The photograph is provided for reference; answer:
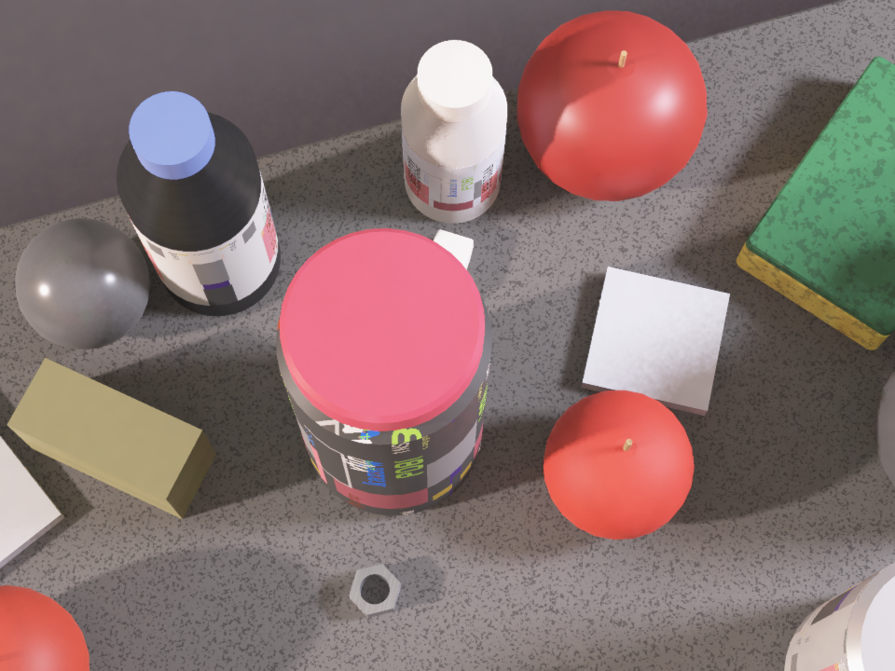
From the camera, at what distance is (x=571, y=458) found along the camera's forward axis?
0.616 metres

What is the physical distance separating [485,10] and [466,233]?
19.97 inches

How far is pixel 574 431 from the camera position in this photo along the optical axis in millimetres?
620

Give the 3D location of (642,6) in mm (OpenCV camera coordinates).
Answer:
(158, -266, 1236)

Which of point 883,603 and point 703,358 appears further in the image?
point 703,358

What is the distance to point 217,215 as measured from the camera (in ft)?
1.949

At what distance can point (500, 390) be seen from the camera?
0.677m

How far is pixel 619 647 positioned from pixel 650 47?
0.253 metres

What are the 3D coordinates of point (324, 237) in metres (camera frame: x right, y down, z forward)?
(-0.056, -0.045, 0.699)

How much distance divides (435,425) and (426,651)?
0.149 metres

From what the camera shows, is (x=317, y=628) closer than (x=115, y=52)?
Yes

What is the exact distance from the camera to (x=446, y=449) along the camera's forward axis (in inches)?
22.44

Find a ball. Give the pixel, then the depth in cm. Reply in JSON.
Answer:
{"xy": [82, 283], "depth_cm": 63.4}

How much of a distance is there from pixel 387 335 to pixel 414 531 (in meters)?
0.158

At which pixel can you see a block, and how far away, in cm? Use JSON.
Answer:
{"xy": [113, 438], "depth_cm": 62.6}

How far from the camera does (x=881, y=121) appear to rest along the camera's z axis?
687mm

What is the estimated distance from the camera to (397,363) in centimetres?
52.1

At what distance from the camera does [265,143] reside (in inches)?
49.77

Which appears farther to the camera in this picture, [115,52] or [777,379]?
[115,52]
